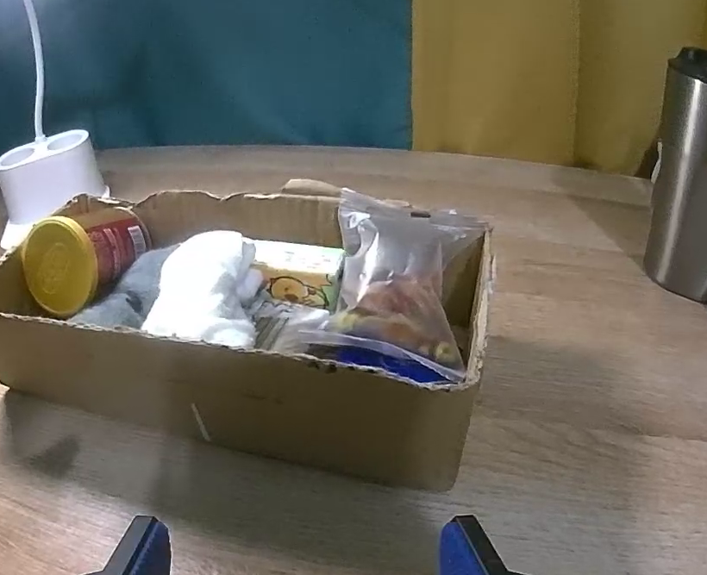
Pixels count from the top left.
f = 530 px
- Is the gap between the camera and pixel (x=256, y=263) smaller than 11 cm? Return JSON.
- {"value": false}
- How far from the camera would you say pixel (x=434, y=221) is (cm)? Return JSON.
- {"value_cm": 25.4}
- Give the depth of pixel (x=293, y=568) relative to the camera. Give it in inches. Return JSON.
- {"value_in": 7.2}
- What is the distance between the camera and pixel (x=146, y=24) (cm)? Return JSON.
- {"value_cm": 47.4}
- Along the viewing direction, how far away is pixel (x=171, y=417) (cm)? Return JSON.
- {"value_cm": 22.3}
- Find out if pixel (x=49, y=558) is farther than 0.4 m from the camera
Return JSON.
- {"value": false}
